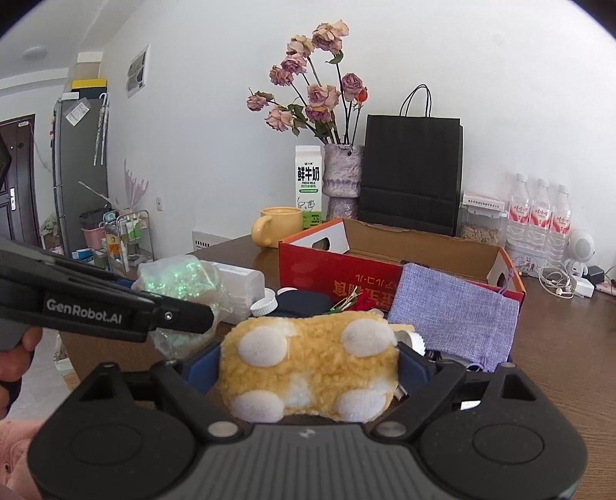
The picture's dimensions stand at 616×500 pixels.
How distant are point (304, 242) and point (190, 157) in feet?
3.851

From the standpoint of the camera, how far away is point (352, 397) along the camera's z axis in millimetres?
113

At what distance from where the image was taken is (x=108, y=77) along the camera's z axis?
178.2 cm

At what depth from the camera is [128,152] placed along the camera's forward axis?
5.724 ft

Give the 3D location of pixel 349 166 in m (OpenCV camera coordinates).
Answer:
(0.107, -0.297, 0.722)

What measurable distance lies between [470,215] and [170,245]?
5.319 feet

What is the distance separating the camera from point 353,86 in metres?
0.566

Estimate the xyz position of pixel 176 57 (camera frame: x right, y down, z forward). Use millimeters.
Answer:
(-774, -1286, 1160)

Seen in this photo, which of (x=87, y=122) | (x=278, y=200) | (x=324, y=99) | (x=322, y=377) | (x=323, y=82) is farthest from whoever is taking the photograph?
(x=87, y=122)

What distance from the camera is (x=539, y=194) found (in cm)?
51.5

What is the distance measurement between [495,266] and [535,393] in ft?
1.541

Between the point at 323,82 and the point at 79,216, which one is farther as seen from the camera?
the point at 79,216

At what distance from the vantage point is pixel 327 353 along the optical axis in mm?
117

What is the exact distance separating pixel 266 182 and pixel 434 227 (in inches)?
26.29

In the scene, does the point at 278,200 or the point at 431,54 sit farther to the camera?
the point at 278,200

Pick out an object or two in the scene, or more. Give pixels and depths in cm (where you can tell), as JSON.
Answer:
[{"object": "storage rack", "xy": [133, 238], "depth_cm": 154.8}, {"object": "refrigerator", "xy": [79, 169], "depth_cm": 189.7}, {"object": "entry door", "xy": [17, 177]}]

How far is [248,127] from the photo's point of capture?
1.024 meters

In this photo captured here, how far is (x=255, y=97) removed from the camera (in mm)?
724
